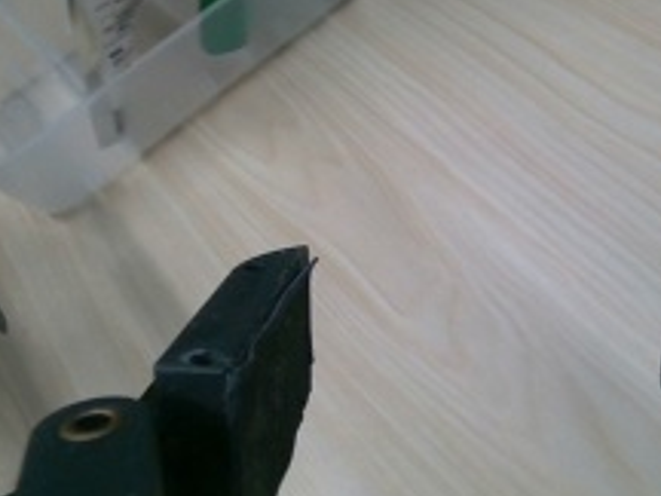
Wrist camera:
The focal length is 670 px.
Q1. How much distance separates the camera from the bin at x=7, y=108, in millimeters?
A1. Somewhere near 427 millimeters.

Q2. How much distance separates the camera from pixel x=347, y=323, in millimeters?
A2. Somewhere near 273 millimeters.

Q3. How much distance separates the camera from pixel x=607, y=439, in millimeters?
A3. Somewhere near 213 millimeters.

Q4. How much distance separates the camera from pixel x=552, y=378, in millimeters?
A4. Somewhere near 230 millimeters.

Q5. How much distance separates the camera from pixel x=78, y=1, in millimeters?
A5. Somewhere near 320 millimeters.

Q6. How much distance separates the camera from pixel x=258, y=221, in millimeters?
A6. Somewhere near 317 millimeters.

